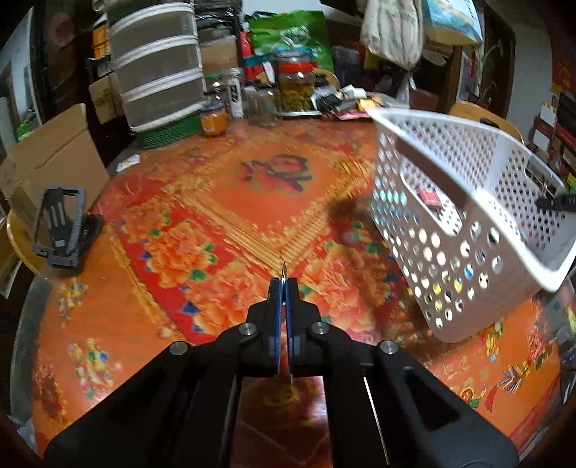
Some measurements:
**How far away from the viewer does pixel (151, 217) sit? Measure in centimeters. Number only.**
28.8

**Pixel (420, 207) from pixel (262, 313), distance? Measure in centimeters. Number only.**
12.9

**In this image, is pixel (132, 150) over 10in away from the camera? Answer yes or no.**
Yes.

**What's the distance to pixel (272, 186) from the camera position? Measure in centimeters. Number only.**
31.7

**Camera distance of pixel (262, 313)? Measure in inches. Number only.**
3.6

